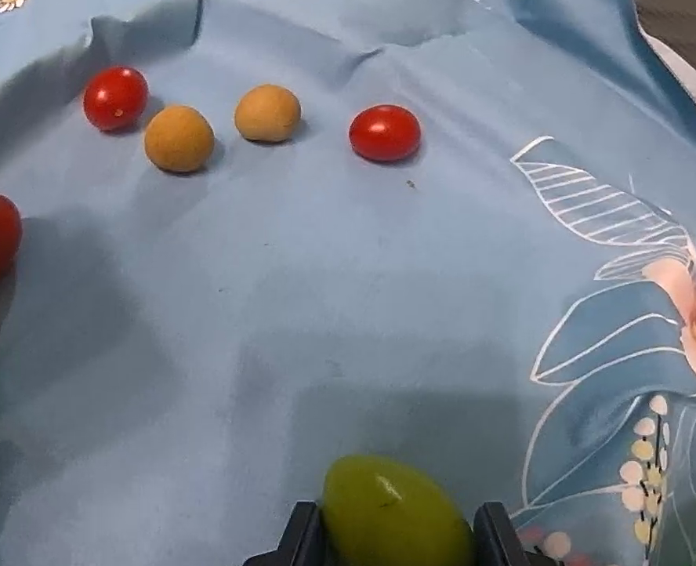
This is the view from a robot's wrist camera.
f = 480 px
the depth at the surface at 551,236?
The surface at 551,236 sits about 20.2 centimetres away.
Would you say the surface at 527,557 lies more than 4 centimetres from where the camera is? Answer yes or no.
Yes
Using depth, how far is the surface at 527,557 from the surface at 574,563?
3.8 centimetres
Tell me which of the surface at 574,563 and the surface at 382,419 sits nearer to the lens.
The surface at 574,563, by the look of it.
What's the camera depth reading for the surface at 534,183?
Depth: 20.5 centimetres.
